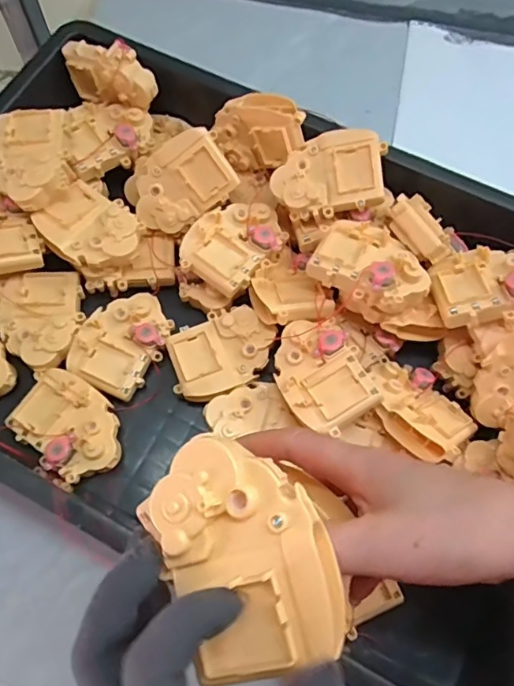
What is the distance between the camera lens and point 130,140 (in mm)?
522

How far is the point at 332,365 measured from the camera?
17.52 inches

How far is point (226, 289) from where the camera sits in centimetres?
47.3

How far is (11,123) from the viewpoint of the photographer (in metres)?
0.486

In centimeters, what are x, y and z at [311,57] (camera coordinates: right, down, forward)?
(6.9, -35.8, 66.9)

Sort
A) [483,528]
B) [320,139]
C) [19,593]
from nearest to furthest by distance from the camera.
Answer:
[483,528]
[19,593]
[320,139]

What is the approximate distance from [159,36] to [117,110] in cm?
22.9

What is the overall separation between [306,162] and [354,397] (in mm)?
216

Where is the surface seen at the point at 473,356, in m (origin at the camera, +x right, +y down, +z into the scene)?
(0.193, 0.012, 0.474)

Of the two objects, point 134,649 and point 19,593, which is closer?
point 134,649

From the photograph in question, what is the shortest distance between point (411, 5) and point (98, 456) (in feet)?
2.308

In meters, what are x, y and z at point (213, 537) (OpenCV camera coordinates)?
(-0.019, 0.083, 0.228)

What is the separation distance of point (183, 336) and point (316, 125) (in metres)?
0.239

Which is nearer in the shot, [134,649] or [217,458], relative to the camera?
[134,649]

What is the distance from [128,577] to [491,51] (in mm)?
759

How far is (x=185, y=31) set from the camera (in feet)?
2.300

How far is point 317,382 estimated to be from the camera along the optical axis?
0.440 m

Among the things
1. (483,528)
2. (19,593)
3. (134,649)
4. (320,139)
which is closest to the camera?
(134,649)

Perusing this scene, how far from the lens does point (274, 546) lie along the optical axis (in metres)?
0.215

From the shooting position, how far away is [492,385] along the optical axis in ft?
1.427

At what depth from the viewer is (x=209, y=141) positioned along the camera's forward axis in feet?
1.576

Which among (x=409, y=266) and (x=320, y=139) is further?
(x=320, y=139)

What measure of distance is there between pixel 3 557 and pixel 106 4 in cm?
66.7
